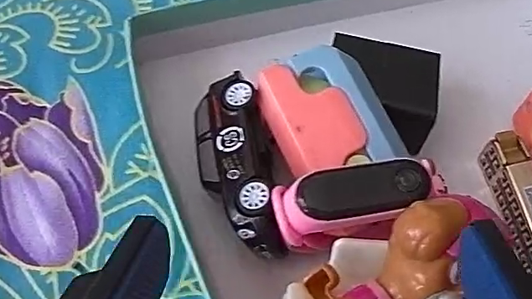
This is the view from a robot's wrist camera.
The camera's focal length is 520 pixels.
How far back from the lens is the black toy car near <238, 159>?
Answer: Close to 18.0 centimeters.
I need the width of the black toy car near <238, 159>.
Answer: 2.9 centimeters wide.
